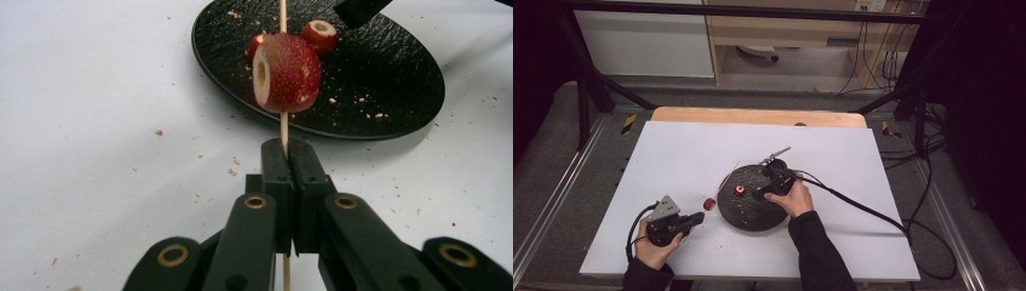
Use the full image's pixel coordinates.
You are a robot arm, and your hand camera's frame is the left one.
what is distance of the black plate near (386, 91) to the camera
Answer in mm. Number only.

209

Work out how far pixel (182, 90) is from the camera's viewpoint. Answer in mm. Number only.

195

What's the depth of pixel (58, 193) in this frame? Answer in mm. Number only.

136

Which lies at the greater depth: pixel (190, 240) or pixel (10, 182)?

pixel (10, 182)

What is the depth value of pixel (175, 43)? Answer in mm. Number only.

228

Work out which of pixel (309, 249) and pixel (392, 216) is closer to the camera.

pixel (309, 249)

